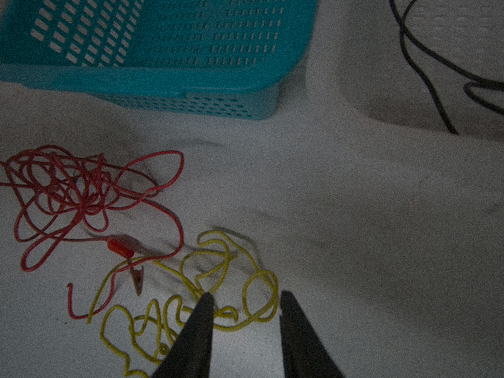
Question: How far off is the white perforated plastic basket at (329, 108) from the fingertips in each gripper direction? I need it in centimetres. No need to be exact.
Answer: 4 right, 7 up, 3 forward

